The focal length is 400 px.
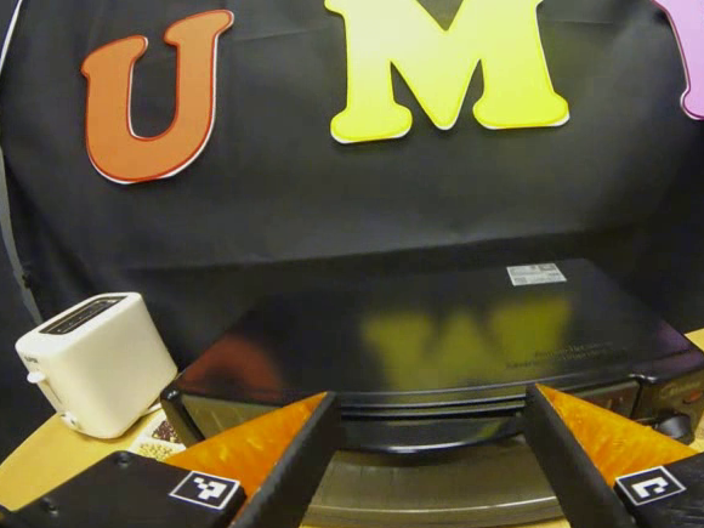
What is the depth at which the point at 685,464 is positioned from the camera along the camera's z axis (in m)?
0.054

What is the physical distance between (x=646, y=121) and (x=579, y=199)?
0.569 feet

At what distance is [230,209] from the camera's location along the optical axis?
0.502m

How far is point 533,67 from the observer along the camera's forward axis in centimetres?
40.6

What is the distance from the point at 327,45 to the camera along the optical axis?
445 mm

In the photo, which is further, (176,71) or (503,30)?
(176,71)

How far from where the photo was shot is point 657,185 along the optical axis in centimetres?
40.9

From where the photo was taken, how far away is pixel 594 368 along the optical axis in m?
0.154

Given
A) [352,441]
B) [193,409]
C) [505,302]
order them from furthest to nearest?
[505,302], [193,409], [352,441]

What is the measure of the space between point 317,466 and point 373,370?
0.289 ft

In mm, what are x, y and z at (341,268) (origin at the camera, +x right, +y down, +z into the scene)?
(-14, 7, 496)

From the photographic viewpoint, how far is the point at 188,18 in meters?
0.454

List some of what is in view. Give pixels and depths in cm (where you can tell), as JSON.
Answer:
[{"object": "black electric oven", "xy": [438, 333], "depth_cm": 22.6}, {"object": "dark door handle", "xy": [426, 427], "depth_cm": 15.6}, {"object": "white toaster", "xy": [92, 363]}]

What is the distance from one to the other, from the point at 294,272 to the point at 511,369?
0.369 meters

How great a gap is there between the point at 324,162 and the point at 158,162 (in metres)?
0.253

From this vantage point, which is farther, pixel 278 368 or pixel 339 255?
pixel 339 255

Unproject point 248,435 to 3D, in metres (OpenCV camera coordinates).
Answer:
(-0.037, 0.064, 0.115)

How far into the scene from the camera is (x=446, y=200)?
466 mm
